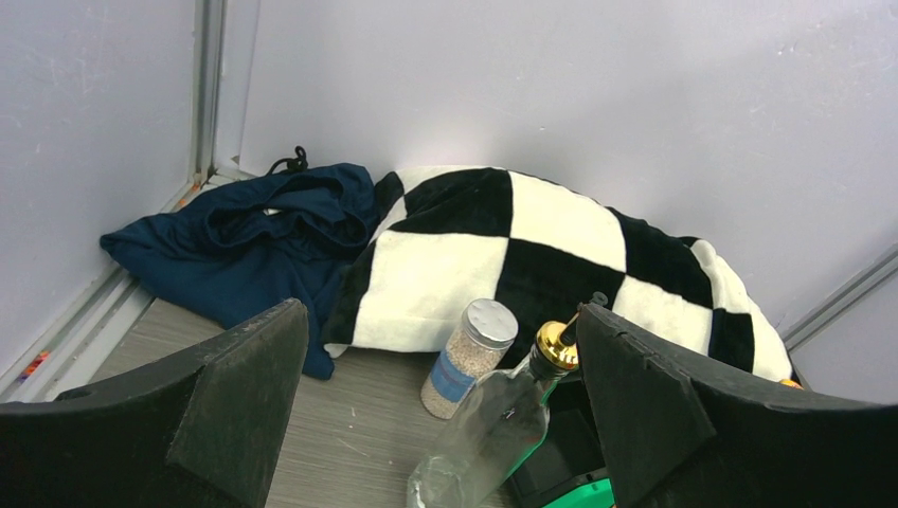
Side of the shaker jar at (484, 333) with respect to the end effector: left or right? Right.
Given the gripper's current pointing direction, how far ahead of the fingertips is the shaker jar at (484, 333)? 0.147 metres.
